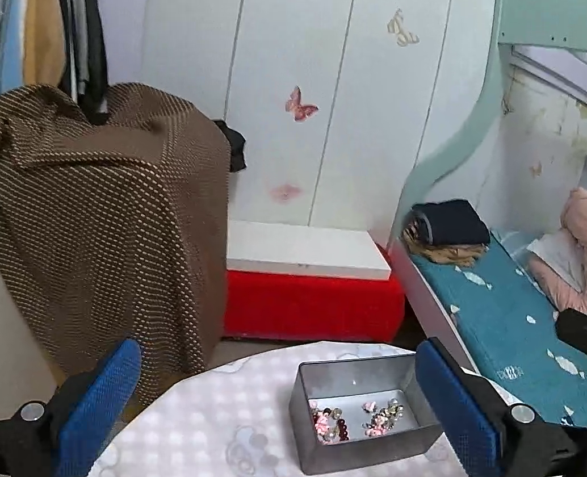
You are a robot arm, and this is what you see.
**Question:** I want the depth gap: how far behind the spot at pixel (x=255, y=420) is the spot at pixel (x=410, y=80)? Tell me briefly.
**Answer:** 0.90 m.

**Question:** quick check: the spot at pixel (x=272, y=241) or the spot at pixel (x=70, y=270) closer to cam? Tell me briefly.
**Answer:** the spot at pixel (x=70, y=270)

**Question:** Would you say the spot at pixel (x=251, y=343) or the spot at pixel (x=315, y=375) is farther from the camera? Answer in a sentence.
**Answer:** The spot at pixel (x=251, y=343) is farther.

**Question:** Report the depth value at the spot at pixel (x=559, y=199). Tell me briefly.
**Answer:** Somewhere near 1.51 m.

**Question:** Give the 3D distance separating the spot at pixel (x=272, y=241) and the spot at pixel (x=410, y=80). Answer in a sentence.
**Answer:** My estimate is 0.84 m.

